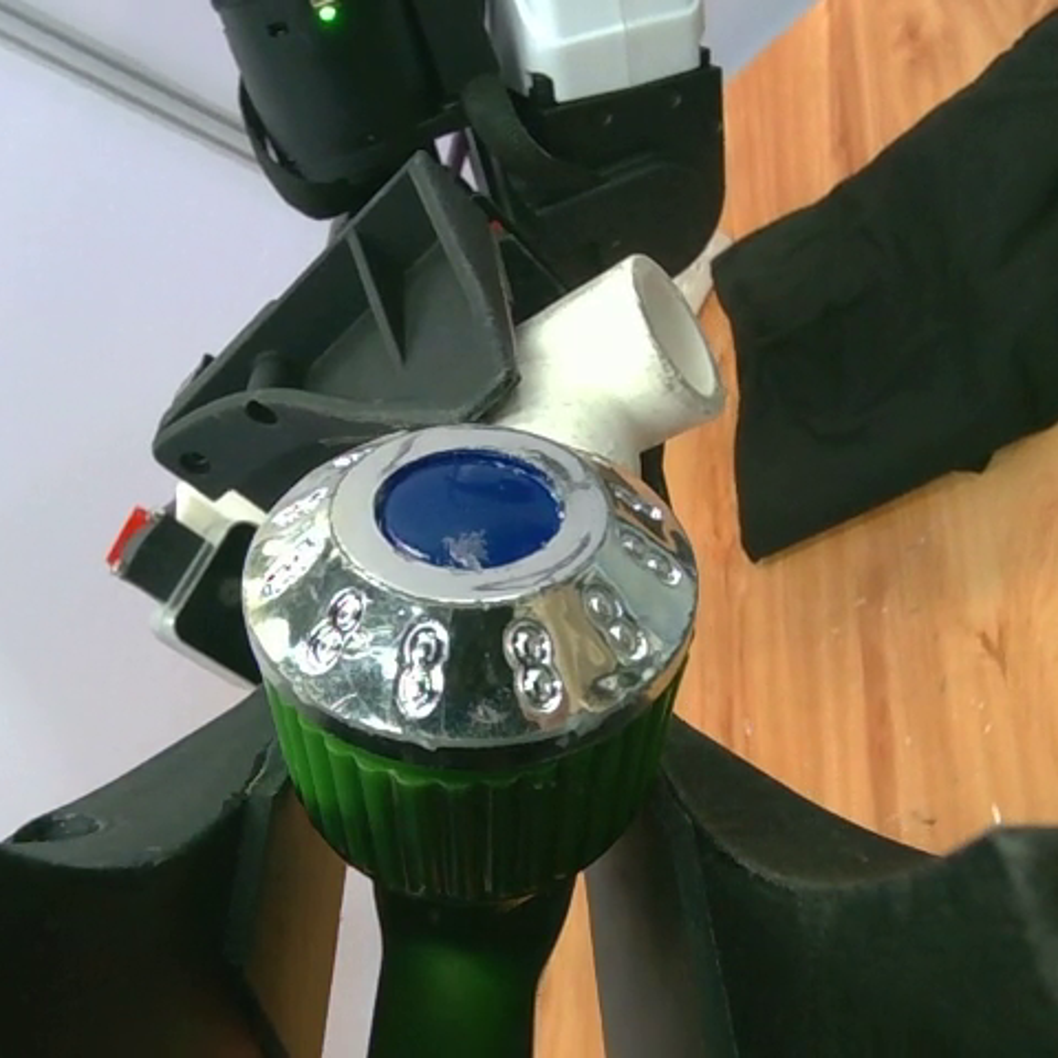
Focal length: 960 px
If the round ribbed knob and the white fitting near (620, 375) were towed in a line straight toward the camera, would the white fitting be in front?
no
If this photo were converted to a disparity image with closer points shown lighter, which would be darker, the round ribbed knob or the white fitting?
the white fitting
